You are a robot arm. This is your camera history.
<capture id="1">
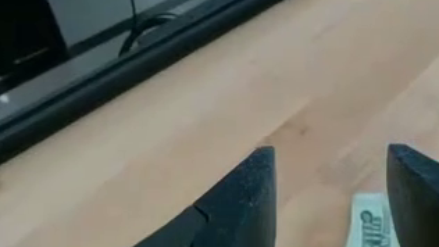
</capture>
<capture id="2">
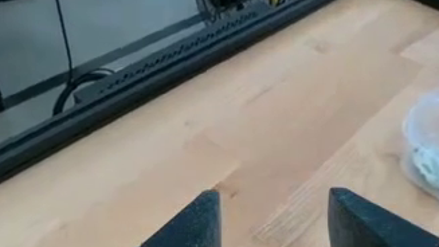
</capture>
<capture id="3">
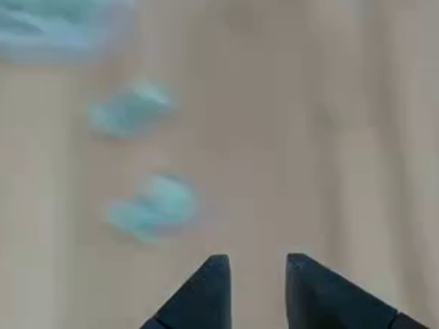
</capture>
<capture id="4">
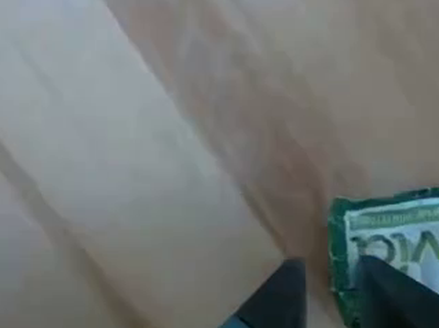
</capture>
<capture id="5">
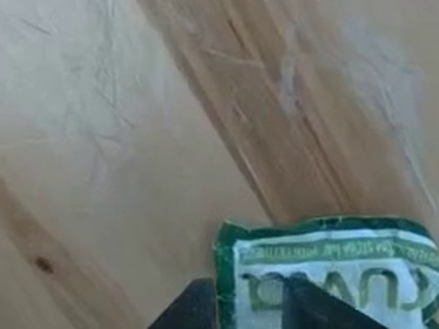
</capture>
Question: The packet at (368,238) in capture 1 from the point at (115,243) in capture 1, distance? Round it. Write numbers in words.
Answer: Fifteen centimetres.

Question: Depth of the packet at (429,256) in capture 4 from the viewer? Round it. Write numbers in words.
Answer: Ten centimetres.

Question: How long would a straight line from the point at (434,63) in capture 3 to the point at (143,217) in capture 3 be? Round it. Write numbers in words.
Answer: Twenty-seven centimetres.

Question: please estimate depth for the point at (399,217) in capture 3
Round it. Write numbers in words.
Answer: Thirty-five centimetres.

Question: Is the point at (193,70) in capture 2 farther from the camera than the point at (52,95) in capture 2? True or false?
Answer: False.

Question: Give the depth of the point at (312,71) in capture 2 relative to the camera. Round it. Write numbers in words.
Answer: Forty-seven centimetres.

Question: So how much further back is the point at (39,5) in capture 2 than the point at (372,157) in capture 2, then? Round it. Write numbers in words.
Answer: One hundred eighty-five centimetres.

